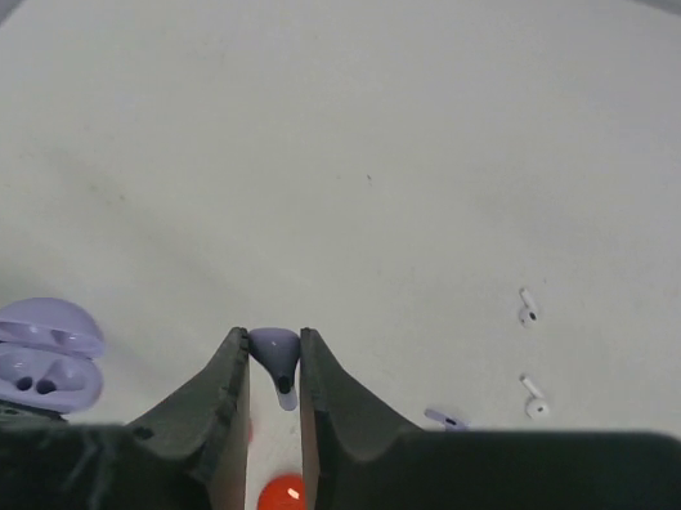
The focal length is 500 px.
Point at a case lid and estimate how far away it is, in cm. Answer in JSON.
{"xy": [57, 325], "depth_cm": 19.8}
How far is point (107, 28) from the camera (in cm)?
56.1
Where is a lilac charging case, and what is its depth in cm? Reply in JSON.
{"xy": [43, 367], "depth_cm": 19.9}
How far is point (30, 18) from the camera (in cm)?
58.5
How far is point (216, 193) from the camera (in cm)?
47.2
